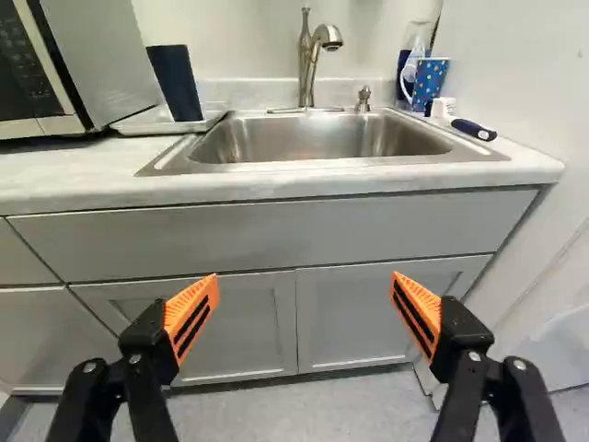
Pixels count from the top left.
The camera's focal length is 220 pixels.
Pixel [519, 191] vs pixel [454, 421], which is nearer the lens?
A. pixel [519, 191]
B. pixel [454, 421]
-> B.
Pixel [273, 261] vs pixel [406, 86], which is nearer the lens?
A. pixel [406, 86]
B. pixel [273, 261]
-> B.
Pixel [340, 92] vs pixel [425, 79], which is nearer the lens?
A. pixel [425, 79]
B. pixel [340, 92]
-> A.
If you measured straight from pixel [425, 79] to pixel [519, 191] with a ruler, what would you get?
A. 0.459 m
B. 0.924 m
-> A.
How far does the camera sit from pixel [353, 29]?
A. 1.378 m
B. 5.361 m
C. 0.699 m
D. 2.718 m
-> C.
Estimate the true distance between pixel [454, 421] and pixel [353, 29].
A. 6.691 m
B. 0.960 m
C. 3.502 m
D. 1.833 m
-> B.
